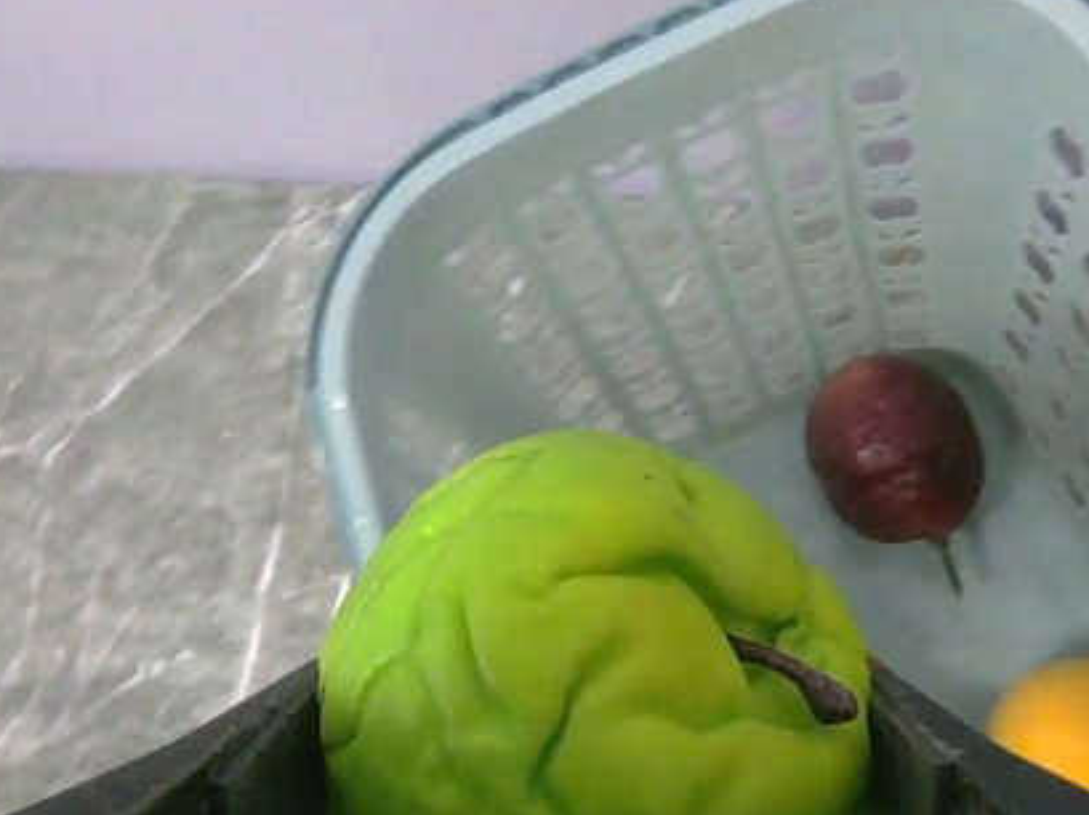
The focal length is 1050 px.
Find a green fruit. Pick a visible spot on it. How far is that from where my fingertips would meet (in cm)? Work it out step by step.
Where the fingertips would meet: at (621, 675), depth ≈ 14.9 cm
Green fruit: at (573, 784), depth ≈ 10.9 cm
Ahead = object depth - fingertip depth = 10.9 - 14.9 = -4.0 cm
Right of the fingertips ≈ -0.4 cm
Down from the fingertips ≈ 0.7 cm
Total distance = √(ahead² + right² + down²) = √((-4.0)² + (-0.4)² + 0.7²) = 4.1 cm
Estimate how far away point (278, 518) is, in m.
0.452
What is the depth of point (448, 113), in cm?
42.1
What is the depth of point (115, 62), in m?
0.446
